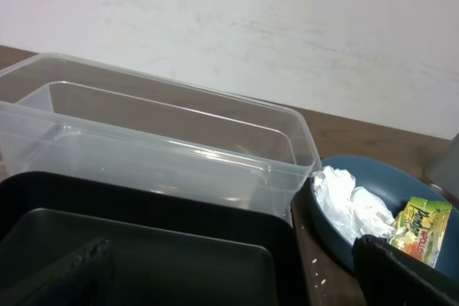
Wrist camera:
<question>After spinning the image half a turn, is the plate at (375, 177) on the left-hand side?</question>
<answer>Yes</answer>
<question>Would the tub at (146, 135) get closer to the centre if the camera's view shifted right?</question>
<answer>No</answer>
